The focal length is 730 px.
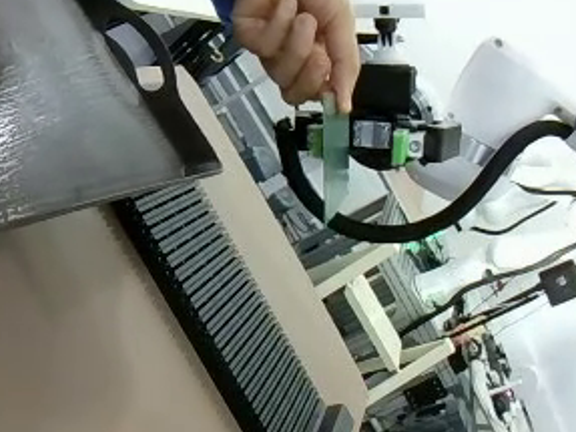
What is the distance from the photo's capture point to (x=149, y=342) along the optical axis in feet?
2.12

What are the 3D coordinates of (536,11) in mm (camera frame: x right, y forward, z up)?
(1448, 3940, 1185)

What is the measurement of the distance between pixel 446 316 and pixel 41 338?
2.33 meters

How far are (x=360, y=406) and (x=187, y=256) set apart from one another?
434 millimetres

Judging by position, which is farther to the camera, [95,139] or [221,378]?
[221,378]

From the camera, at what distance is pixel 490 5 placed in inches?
156.62

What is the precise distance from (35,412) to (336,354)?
64.7cm

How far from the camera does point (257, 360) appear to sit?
2.583 feet

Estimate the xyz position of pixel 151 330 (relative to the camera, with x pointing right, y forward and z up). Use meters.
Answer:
(-0.126, 0.659, -0.106)

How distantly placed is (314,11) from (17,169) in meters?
0.24

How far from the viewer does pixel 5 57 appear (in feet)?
1.74

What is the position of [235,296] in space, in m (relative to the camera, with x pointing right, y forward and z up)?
(-0.058, 0.811, -0.090)

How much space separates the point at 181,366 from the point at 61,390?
0.607 feet

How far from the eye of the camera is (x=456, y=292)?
259.1 centimetres

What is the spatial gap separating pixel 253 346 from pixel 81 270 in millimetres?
251

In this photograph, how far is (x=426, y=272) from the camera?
9.200 ft

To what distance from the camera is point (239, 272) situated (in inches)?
33.88

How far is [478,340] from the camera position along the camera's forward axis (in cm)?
275.6

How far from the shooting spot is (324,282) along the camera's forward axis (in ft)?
7.16
